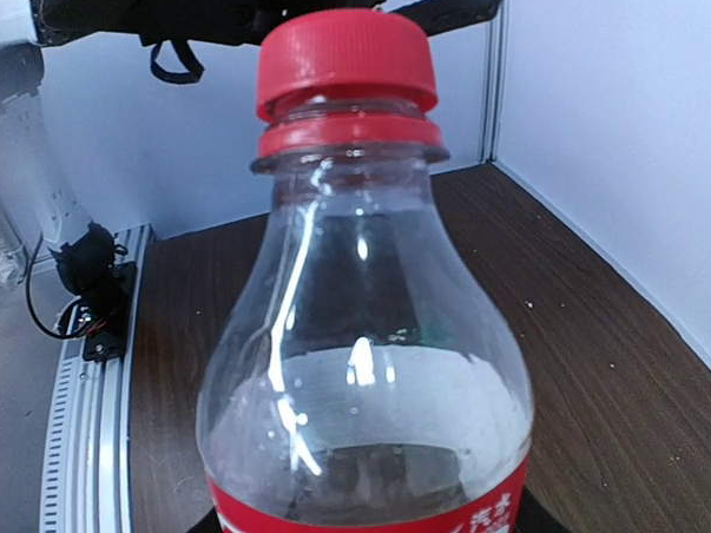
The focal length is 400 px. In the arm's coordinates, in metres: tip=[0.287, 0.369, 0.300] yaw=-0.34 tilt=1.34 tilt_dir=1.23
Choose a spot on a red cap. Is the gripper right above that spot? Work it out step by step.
Red cap: pixel (334, 54)
Where the gripper would land: (376, 461)
Error right in the image ≈ -0.004 m
Error up in the image ≈ 0.019 m
Image right, in the arm's axes = (cos(yaw), sin(yaw)) = (cos(-0.34), sin(-0.34)) = (0.943, -0.333)
Image up, in the arm's axes = (-sin(yaw), cos(yaw)) = (0.333, 0.943)
Move = error right × image right + error up × image up = -0.004 × (0.943, -0.333) + 0.019 × (0.333, 0.943) = (0.003, 0.019) m
Target = tip + move = (0.287, 0.369) + (0.003, 0.019) = (0.290, 0.388) m
Distance to move = √(0.003² + 0.019²) = 0.019 m
Lined up (within 0.02 m)? 0.019 < 0.02, so yes
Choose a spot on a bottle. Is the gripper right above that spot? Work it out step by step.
Bottle: pixel (366, 397)
Where the gripper would land: (376, 461)
Error right in the image ≈ -0.001 m
Error up in the image ≈ -0.010 m (measured parallel to the ground, though from here the point appears above the landing spot)
Image right, in the arm's axes = (cos(yaw), sin(yaw)) = (cos(-0.34), sin(-0.34)) = (0.943, -0.333)
Image up, in the arm's axes = (-sin(yaw), cos(yaw)) = (0.333, 0.943)
Move = error right × image right + error up × image up = -0.001 × (0.943, -0.333) + (-0.010) × (0.333, 0.943) = (-0.004, -0.009) m
Target = tip + move = (0.287, 0.369) + (-0.004, -0.009) = (0.283, 0.360) m
Distance to move = √((-0.004)² + (-0.009)²) = 0.010 m
Lined up (within 0.02 m)? 0.010 < 0.02, so yes
